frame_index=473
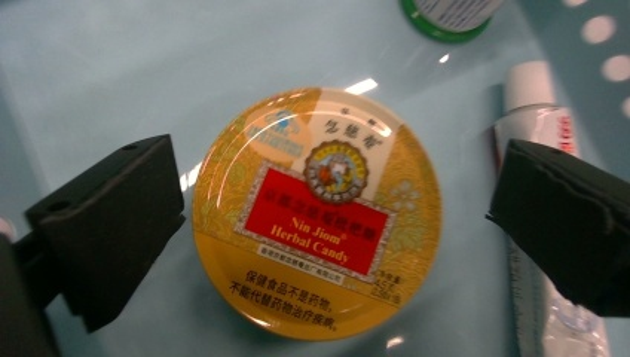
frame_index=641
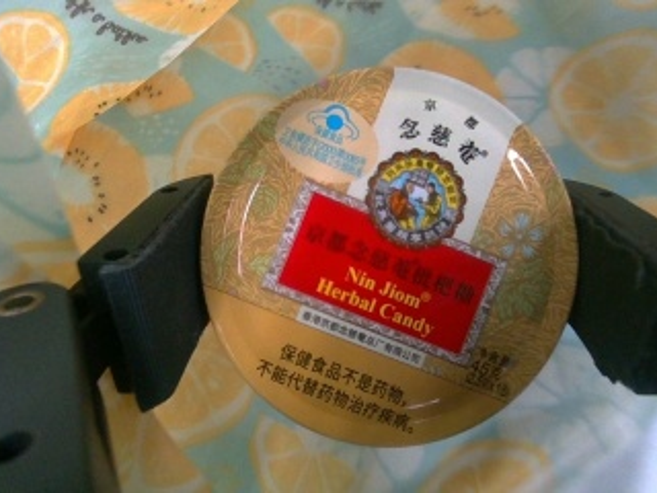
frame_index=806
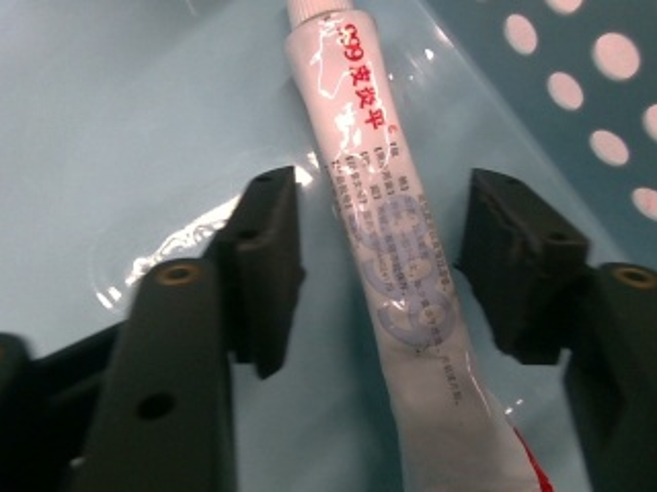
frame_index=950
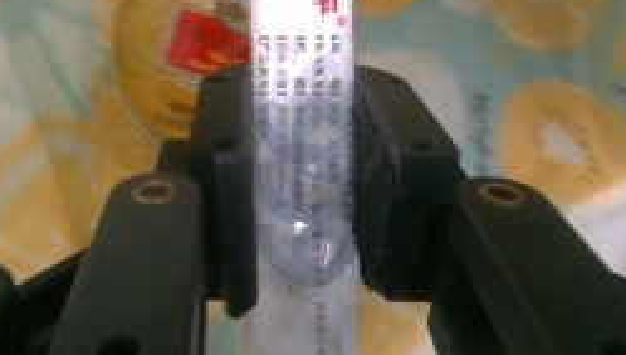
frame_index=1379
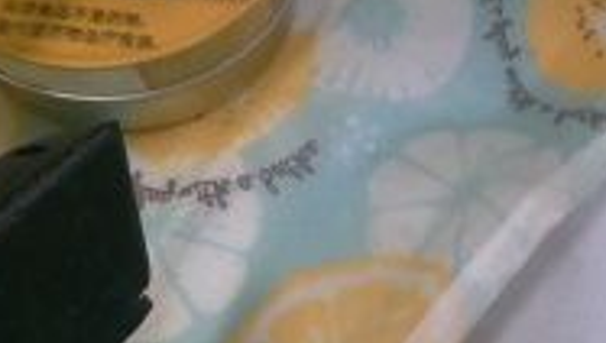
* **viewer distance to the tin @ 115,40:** 135 mm.
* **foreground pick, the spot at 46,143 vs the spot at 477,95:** The spot at 46,143.
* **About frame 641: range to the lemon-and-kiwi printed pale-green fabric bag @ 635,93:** 154 mm.
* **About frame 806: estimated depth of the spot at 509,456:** 89 mm.
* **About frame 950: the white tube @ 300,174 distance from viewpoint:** 81 mm.
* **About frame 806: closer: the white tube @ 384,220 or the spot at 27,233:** The white tube @ 384,220.
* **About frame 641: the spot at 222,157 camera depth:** 149 mm.
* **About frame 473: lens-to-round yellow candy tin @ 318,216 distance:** 90 mm.
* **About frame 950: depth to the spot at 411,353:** 160 mm.
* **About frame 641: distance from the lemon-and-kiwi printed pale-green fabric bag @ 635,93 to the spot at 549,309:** 128 mm.
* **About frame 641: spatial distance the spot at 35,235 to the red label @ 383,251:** 122 mm.
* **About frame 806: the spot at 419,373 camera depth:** 91 mm.
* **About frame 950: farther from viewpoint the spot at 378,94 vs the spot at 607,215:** The spot at 607,215.
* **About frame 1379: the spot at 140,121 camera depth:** 147 mm.
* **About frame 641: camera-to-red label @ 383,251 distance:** 73 mm.
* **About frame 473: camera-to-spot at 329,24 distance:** 121 mm.
